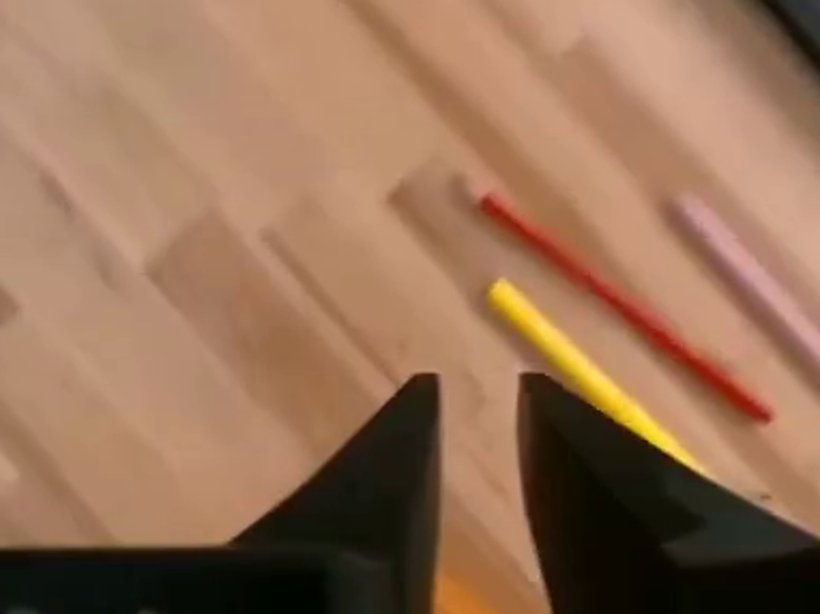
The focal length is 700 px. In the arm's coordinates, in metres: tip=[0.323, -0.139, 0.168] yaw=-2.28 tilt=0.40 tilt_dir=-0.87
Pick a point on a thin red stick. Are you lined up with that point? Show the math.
Thin red stick: pixel (623, 310)
Where the gripper would land: (416, 340)
Gap right in the picture ≈ 0.089 m
Gap up in the picture ≈ 0.013 m
Picture right, in the arm's axes = (cos(yaw), sin(yaw)) = (cos(-2.28), sin(-2.28)) = (-0.651, -0.759)
Picture up, in the arm's axes = (-sin(yaw), cos(yaw)) = (0.759, -0.651)
Move = gap right × picture right + gap up × picture up = 0.089 × (-0.651, -0.759) + 0.013 × (0.759, -0.651) = (-0.048, -0.076) m
Target = tip + move = (0.323, -0.139) + (-0.048, -0.076) = (0.275, -0.215) m
Distance to move = √((-0.048)² + (-0.076)²) = 0.090 m
Lined up (within 0.02 m)? 0.090 ≥ 0.02, so no
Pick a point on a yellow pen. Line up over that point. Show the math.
Yellow pen: pixel (580, 372)
Where the gripper would land: (416, 340)
Gap right in the picture ≈ 0.069 m
Gap up in the picture ≈ -0.013 m
Picture right, in the arm's axes = (cos(yaw), sin(yaw)) = (cos(-2.28), sin(-2.28)) = (-0.651, -0.759)
Picture up, in the arm's axes = (-sin(yaw), cos(yaw)) = (0.759, -0.651)
Move = gap right × picture right + gap up × picture up = 0.069 × (-0.651, -0.759) + (-0.013) × (0.759, -0.651) = (-0.055, -0.044) m
Target = tip + move = (0.323, -0.139) + (-0.055, -0.044) = (0.268, -0.183) m
Distance to move = √((-0.055)² + (-0.044)²) = 0.070 m
Lined up before moving (within 0.02 m)? 0.070 ≥ 0.02, so no
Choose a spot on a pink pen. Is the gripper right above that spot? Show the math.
Pink pen: pixel (784, 314)
Where the gripper would land: (416, 340)
Gap right in the picture ≈ 0.165 m
Gap up in the picture ≈ 0.010 m
Picture right, in the arm's axes = (cos(yaw), sin(yaw)) = (cos(-2.28), sin(-2.28)) = (-0.651, -0.759)
Picture up, in the arm's axes = (-sin(yaw), cos(yaw)) = (0.759, -0.651)
Move = gap right × picture right + gap up × picture up = 0.165 × (-0.651, -0.759) + 0.010 × (0.759, -0.651) = (-0.100, -0.132) m
Target = tip + move = (0.323, -0.139) + (-0.100, -0.132) = (0.223, -0.271) m
Distance to move = √((-0.100)² + (-0.132)²) = 0.166 m
Lined up (within 0.02 m)? 0.166 ≥ 0.02, so no
